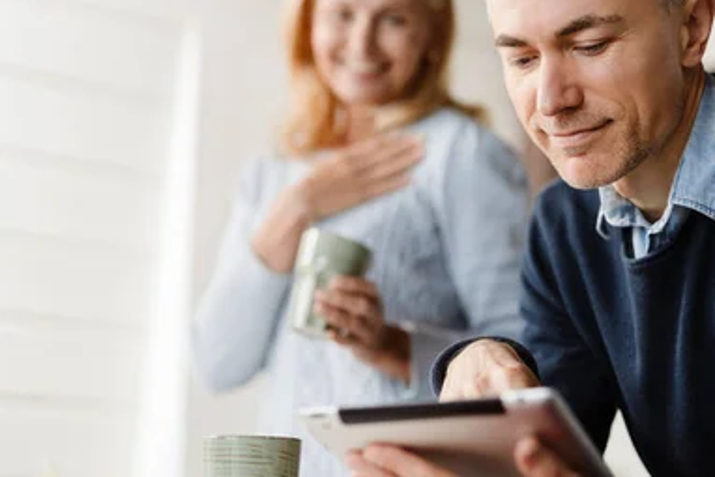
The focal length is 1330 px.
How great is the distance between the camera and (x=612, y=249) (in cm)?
124

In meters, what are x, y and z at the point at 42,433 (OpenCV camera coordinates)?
(-0.63, 0.39, 2.64)

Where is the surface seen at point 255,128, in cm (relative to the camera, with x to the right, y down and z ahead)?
(-22, -24, 287)

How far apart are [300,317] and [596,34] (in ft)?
2.59

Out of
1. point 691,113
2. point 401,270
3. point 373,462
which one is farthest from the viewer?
point 401,270

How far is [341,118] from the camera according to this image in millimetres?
2195

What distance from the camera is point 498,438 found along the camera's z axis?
0.79 m

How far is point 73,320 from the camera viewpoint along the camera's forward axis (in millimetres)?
2701

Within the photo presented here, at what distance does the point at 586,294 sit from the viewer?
1278 mm

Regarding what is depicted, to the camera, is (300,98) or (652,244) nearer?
(652,244)

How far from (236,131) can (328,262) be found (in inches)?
46.2

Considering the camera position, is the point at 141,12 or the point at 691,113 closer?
the point at 691,113

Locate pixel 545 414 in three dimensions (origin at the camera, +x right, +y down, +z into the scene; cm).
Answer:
(10, 10, 75)

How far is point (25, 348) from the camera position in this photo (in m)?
2.63

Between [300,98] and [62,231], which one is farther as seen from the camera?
[62,231]

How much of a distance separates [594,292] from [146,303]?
1.70 meters

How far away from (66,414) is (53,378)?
8 centimetres

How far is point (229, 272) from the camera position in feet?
6.75

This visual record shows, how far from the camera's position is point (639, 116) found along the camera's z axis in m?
1.09

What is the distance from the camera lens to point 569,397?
1256mm

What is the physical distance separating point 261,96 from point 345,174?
95cm

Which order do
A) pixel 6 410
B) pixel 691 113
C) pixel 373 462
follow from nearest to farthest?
pixel 373 462
pixel 691 113
pixel 6 410

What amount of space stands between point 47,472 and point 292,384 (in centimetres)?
83
